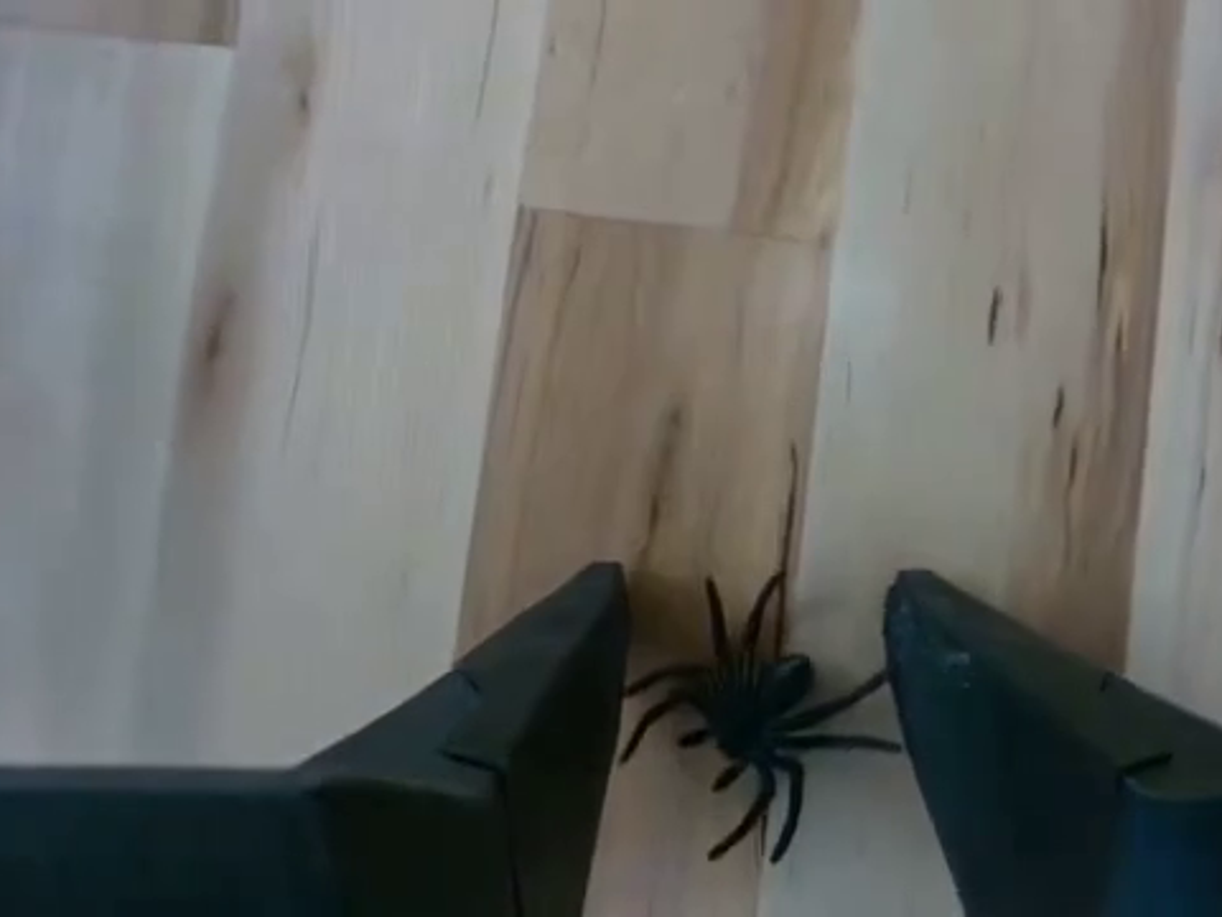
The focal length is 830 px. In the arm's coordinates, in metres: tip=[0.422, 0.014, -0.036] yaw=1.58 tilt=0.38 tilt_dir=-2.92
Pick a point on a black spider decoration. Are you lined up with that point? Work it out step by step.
Black spider decoration: pixel (752, 714)
Spot straight below the gripper: (768, 609)
Gap right in the picture ≈ -0.002 m
Gap up in the picture ≈ -0.009 m
Picture right, in the arm's axes = (cos(yaw), sin(yaw)) = (cos(1.58), sin(1.58)) = (-0.009, 1.000)
Picture up, in the arm's axes = (-sin(yaw), cos(yaw)) = (-1.000, -0.009)
Move = gap right · picture right + gap up · picture up = -0.002 · (-0.009, 1.000) + (-0.009) · (-1.000, -0.009) = (0.009, -0.002) m
Goal = tip + move = (0.422, 0.014) + (0.009, -0.002) = (0.431, 0.012) m
Distance to move = √(0.009² + (-0.002)²) = 0.009 m
Lined up (within 0.02 m)? 0.009 < 0.02, so yes
